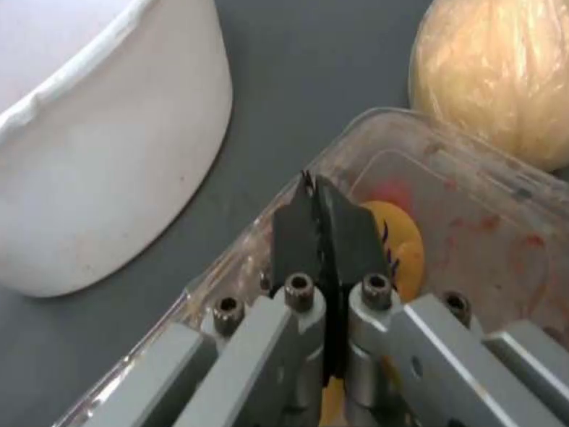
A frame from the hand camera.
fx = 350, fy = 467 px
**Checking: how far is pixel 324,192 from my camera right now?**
123 mm

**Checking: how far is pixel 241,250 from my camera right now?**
182 mm

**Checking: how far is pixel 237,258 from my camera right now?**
180 mm

